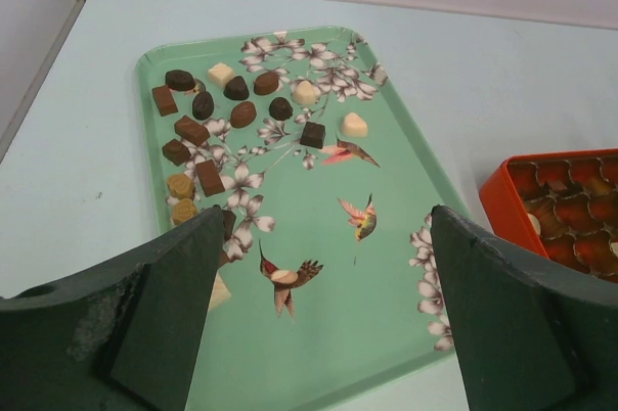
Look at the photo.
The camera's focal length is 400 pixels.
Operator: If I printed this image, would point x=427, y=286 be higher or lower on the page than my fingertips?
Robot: In the image, point x=427, y=286 appears lower than the fingertips.
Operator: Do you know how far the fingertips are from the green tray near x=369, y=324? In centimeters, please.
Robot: 24.7 cm, roughly.
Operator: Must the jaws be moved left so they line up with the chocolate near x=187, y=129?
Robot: Yes.
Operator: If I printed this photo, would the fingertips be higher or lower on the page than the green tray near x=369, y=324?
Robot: In the photo, the fingertips appear higher than the green tray near x=369, y=324.
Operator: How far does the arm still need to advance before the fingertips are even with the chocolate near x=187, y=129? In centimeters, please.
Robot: About 23.2 cm, forward only.
